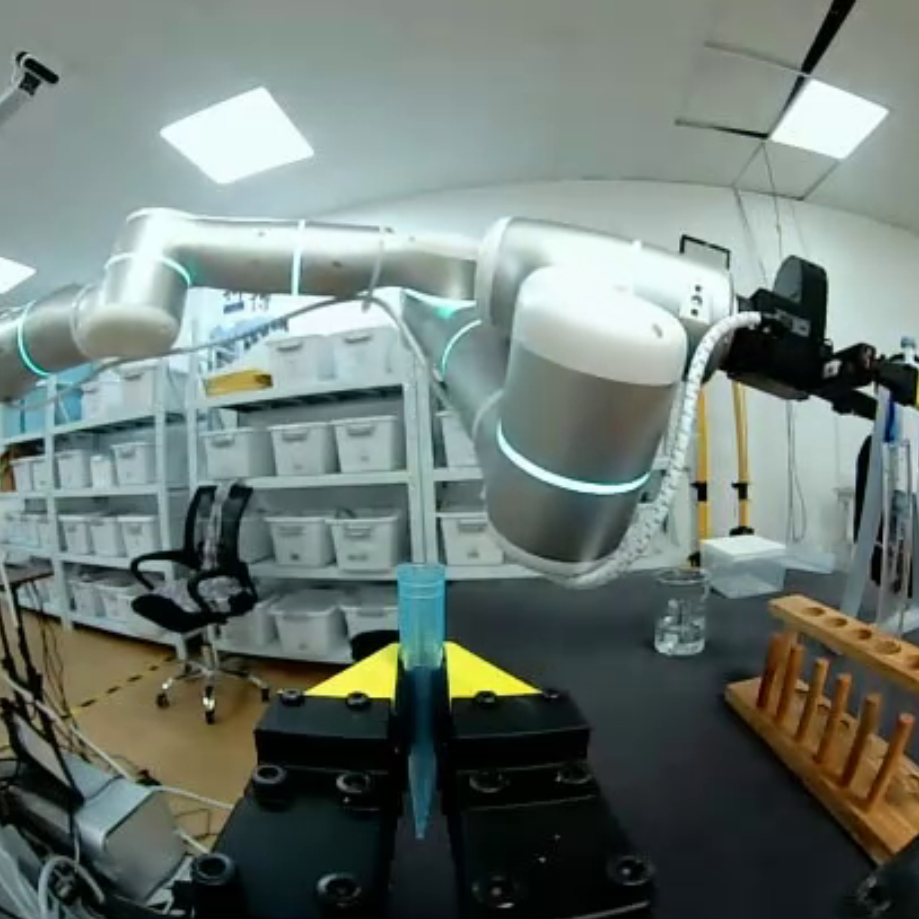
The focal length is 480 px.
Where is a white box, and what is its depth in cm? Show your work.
Position in the image: (366, 443)
Edge pixels: (337, 443), (403, 443)
Size in the image = 403 - 337 = 66 px
True size: about 29.0 cm
Distance = focal length * true size / size in the image = 480 * 29.0 / 66 = 210.9 cm
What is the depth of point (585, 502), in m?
0.267
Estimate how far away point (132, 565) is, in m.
1.843
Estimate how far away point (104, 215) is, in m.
2.184
